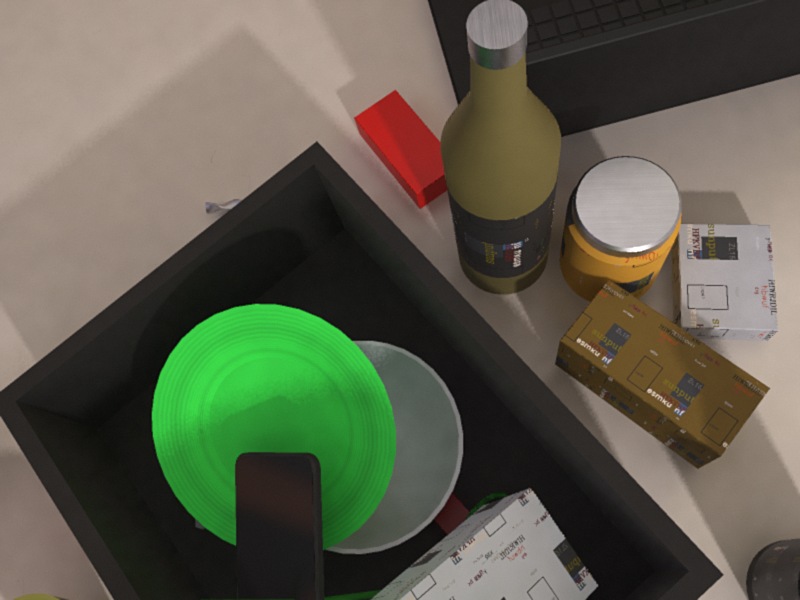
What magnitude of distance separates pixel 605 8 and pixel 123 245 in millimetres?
493

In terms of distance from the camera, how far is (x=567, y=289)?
0.66 metres

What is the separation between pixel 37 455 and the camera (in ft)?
1.78

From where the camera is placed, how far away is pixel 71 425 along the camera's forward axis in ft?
2.04

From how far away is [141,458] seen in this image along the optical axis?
2.146 feet

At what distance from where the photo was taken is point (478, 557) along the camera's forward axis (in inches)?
18.72

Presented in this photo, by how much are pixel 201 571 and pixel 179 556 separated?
0.02 m

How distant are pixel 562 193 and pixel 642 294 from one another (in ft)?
0.37

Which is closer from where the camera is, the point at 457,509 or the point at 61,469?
the point at 61,469

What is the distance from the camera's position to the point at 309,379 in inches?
21.41

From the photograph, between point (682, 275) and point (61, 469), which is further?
point (682, 275)

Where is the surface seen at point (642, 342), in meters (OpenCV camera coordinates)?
(0.172, 0.030, 0.560)

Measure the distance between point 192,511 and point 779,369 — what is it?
456 millimetres

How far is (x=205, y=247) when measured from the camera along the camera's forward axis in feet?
1.89

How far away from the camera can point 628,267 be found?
55.8 centimetres

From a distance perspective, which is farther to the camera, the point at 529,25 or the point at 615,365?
the point at 529,25

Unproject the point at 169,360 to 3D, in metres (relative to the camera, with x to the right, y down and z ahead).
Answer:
(-0.162, 0.043, 0.554)
